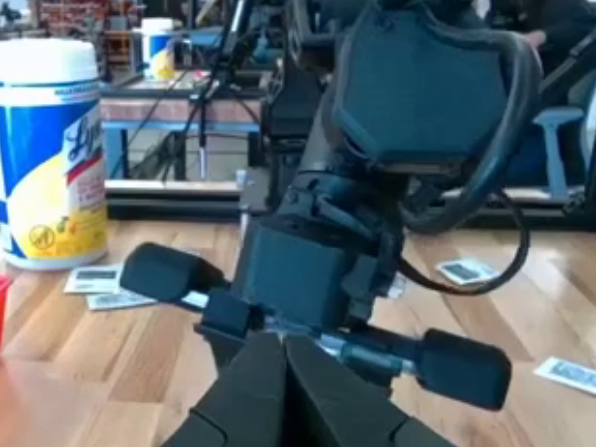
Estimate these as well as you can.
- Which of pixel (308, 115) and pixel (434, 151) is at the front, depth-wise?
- pixel (434, 151)
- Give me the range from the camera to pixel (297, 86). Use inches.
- 27.4 inches
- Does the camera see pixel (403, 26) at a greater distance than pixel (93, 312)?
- no
